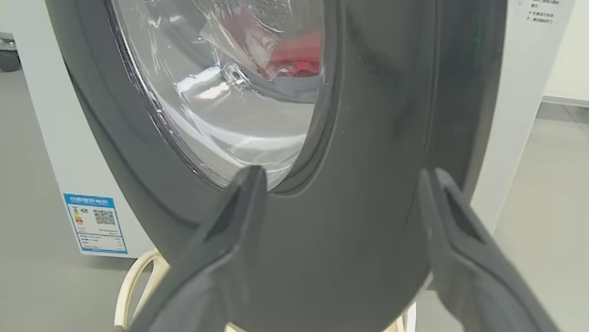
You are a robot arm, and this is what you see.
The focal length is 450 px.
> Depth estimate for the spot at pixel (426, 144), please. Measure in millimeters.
133 mm
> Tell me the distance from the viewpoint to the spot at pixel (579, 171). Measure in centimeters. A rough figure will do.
96 cm
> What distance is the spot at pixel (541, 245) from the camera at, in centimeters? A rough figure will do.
76 cm
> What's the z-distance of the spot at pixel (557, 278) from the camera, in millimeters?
704 mm
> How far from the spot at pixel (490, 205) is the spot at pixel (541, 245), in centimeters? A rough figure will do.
29 cm
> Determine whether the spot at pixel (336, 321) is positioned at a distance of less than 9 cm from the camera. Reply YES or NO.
NO
